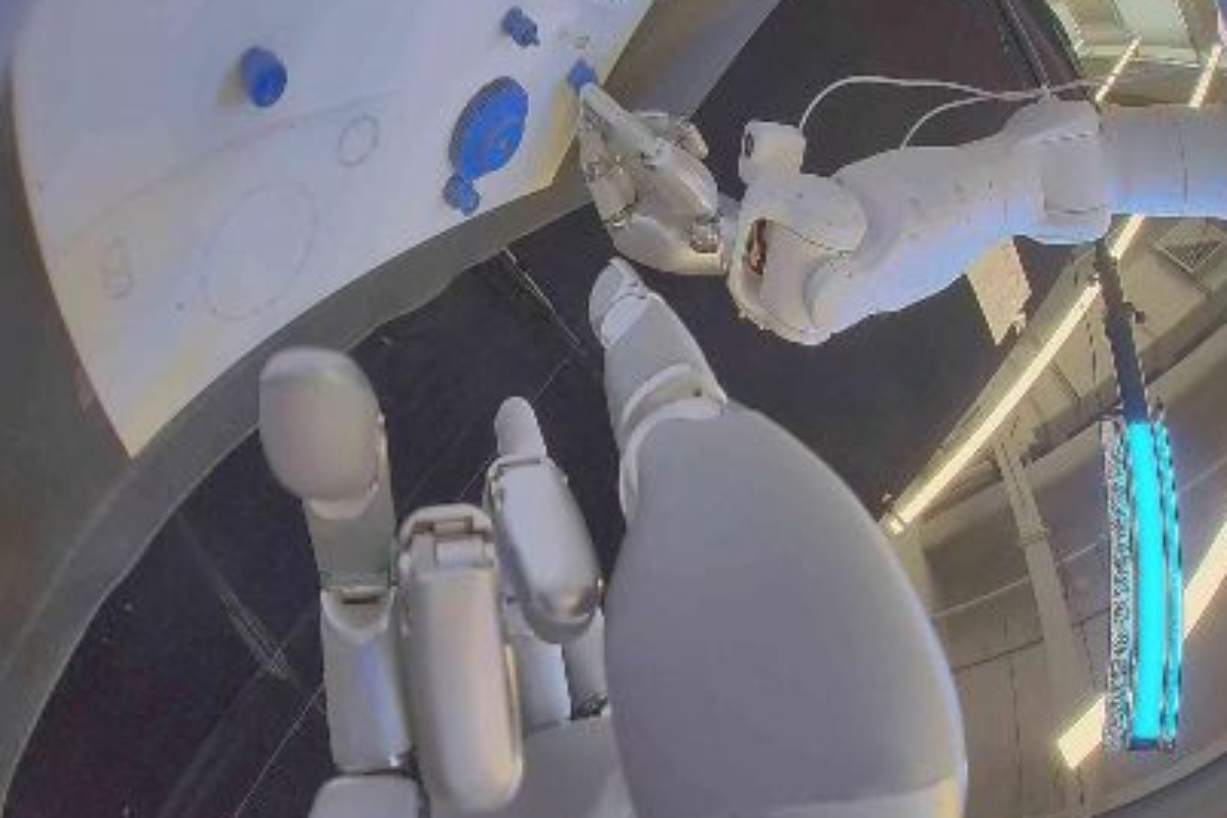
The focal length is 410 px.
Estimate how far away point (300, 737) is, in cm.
46.8
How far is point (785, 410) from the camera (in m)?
1.032
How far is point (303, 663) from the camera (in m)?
0.498
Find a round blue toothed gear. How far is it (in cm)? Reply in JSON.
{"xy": [489, 126], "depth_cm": 21.0}
